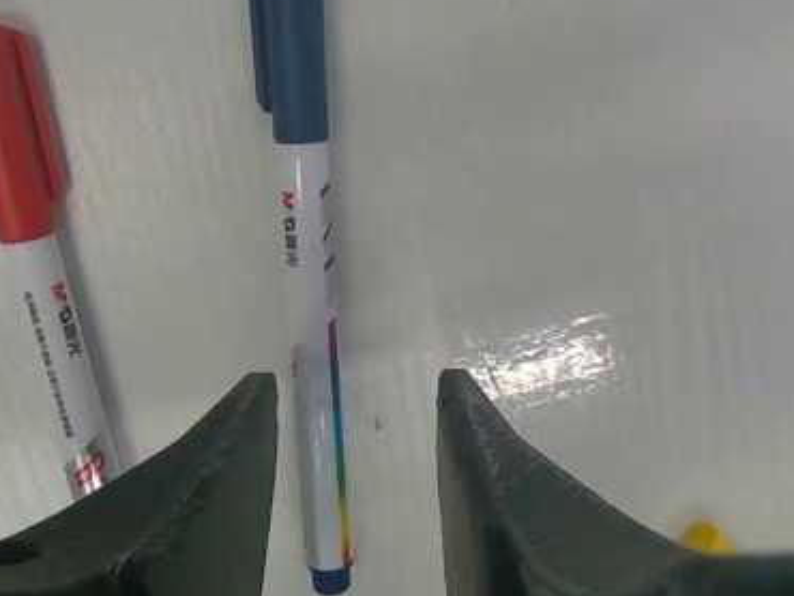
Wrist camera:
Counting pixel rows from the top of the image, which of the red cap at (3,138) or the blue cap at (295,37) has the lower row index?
the blue cap
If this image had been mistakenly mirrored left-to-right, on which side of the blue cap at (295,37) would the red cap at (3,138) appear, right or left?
right
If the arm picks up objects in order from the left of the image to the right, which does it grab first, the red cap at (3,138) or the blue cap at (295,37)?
the red cap
